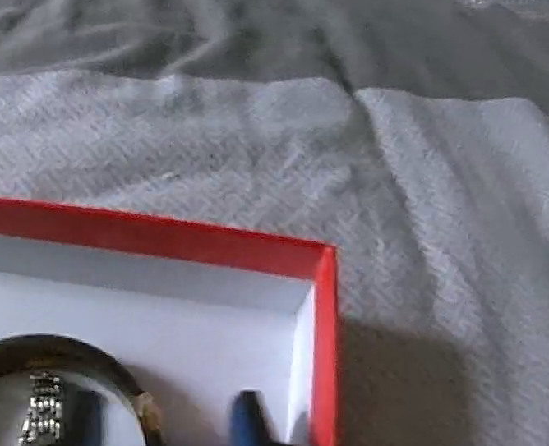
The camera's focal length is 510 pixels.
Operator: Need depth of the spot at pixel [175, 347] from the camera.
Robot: 14.6 centimeters
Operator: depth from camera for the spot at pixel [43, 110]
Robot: 19.9 centimeters
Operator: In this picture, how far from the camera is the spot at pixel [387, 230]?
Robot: 18.9 centimeters
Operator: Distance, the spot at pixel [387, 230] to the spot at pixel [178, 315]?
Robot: 8.6 centimeters
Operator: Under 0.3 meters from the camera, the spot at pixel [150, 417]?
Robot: yes
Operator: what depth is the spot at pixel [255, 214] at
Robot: 18.1 centimeters
